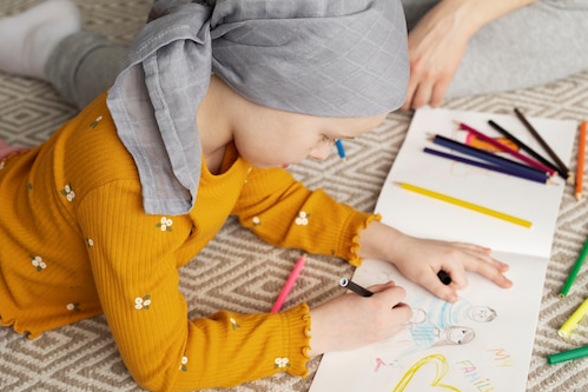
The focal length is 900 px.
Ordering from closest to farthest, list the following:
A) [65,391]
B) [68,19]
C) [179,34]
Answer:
[179,34]
[65,391]
[68,19]

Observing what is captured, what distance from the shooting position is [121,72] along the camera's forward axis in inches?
34.5

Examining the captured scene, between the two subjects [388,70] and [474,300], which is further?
[474,300]

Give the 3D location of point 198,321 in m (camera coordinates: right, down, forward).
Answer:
(-0.11, 0.14, 1.00)

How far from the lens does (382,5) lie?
2.87 feet

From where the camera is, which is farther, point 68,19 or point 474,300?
point 68,19

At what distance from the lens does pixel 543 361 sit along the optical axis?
3.24 feet

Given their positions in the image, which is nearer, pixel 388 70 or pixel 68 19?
pixel 388 70

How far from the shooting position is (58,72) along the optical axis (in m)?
1.50

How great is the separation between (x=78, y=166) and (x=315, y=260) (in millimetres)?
343

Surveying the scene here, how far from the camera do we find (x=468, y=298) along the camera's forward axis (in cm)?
106

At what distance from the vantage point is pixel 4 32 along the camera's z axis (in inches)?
62.0

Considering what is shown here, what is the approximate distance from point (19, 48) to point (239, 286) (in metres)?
0.70

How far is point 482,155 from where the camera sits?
129cm

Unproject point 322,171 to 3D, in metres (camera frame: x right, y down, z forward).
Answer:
(0.04, -0.04, 1.34)

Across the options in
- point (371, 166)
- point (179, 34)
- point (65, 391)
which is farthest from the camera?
point (371, 166)

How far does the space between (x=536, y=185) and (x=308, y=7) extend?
0.54 m

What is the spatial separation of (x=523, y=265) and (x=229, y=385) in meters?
0.40

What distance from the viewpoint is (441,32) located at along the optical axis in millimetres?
1364

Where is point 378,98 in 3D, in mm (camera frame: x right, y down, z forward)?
(85, -98, 903)

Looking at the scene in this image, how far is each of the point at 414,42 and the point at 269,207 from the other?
374 millimetres

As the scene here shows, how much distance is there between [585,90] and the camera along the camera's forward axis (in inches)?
58.1

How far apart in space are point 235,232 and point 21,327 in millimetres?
303
